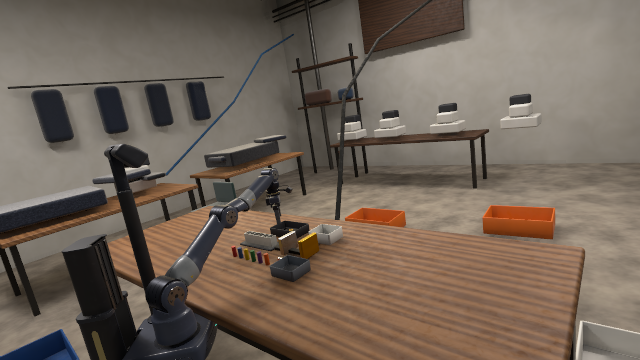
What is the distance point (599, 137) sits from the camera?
537.1cm

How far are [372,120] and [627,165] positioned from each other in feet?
14.378

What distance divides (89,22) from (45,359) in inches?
199.18

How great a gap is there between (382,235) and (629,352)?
1.449m

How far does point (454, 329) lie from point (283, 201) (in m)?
5.234

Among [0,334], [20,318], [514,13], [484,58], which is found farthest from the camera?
[484,58]

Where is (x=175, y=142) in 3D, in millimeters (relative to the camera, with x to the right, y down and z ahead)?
(-2739, -711, 6659)

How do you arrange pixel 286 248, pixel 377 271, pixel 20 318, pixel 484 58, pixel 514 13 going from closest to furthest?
pixel 377 271
pixel 286 248
pixel 20 318
pixel 514 13
pixel 484 58

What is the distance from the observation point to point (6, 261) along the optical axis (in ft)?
12.588

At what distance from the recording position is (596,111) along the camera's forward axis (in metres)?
5.313

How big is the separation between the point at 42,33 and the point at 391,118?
540.9 cm

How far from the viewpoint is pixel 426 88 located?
22.404 ft

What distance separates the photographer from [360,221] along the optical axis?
4.094 m

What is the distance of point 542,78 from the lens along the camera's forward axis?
562.7cm

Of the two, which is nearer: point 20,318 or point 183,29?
point 20,318

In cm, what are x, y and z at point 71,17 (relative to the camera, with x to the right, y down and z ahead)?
(-378.9, -247.8, 535.6)

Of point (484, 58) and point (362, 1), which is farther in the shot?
point (362, 1)

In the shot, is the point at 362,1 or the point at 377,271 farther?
the point at 362,1

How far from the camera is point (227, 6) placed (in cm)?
750.2

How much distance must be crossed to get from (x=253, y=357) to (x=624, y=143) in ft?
19.633

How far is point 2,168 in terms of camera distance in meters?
4.777

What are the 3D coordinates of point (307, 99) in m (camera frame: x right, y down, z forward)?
(-0.274, -1.764, 7.695)

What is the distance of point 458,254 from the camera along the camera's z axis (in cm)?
147.3
